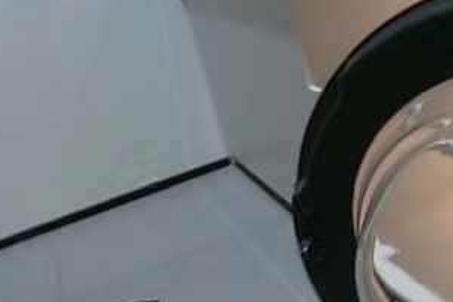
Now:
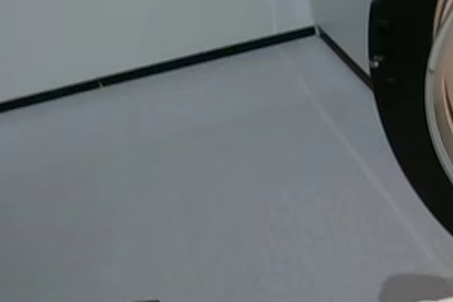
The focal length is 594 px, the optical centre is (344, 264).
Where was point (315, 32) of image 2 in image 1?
[230, 162]
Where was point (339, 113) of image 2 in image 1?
[264, 243]
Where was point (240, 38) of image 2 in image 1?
[156, 176]
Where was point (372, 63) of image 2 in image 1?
[299, 246]
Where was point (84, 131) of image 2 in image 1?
[5, 293]
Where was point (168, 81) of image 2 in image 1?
[88, 228]
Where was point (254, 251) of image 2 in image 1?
out of view
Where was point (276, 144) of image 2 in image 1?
[206, 284]
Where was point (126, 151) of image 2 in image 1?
out of view
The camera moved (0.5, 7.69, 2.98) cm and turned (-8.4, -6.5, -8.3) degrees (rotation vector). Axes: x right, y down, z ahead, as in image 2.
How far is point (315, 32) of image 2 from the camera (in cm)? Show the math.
Same point in image 1: (230, 162)
Lens distortion: small
With the camera's turn undone = (230, 162) rotated by (8.4, 6.5, 8.3) degrees = (318, 61)
Shift in y = 61 - 32 = 29 px
Pixels from centre = 61 - 264 = -203 px
Depth = (focal length * move down - pixels from centre * move ahead) / shift = (594 * 7.69 - (-203) * 2.98) / 29 = (4567.86 - (-604.94)) / 29 = 5172.8 / 29 = 178.4 cm
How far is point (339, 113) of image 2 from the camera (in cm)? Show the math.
Same point in image 1: (264, 243)
Lens distortion: small
With the camera's turn undone = (264, 243) rotated by (8.4, 6.5, 8.3) degrees = (341, 149)
Shift in y = 149 - 113 = 36 px
Pixels from centre = 149 - 264 = -115 px
Depth = (focal length * move down - pixels from centre * move ahead) / shift = (594 * 7.69 - (-115) * 2.98) / 36 = (4567.86 - (-342.7)) / 36 = 4910.56 / 36 = 136.4 cm
